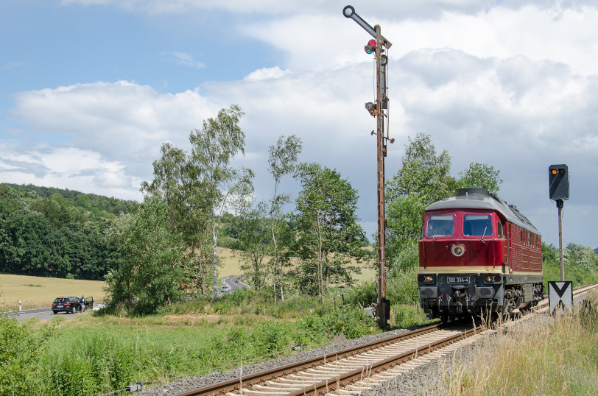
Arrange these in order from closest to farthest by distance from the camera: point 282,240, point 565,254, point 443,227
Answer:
1. point 443,227
2. point 282,240
3. point 565,254

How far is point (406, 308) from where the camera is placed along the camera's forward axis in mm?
22002

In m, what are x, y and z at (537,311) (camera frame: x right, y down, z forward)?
(7.99, 3.82, 17.48)

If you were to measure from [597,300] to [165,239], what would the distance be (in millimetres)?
27538

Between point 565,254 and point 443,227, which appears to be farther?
point 565,254

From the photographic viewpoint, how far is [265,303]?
3331cm

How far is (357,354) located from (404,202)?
3013 cm

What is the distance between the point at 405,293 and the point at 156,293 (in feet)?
62.8

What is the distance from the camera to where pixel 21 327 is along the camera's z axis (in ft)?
31.8

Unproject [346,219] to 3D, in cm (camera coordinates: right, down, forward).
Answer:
(431, 198, 4821)

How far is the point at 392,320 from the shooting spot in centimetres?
1974

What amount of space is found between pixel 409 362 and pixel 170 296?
1172 inches

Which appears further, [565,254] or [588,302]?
[565,254]

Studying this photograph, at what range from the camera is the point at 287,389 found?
8175mm

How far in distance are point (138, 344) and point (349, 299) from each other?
1512 cm

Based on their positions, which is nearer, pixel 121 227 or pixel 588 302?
pixel 588 302

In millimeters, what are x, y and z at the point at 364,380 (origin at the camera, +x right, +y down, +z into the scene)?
(1074, 2969, 8596)

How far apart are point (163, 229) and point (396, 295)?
19.3 metres

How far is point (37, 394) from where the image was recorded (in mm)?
9324

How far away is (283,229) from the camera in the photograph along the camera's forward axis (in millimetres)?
40909

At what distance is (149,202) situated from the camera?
128 ft

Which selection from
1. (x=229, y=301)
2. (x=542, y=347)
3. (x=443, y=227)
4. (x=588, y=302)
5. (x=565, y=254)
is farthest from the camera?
(x=565, y=254)

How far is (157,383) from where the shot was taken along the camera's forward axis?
10.5 m
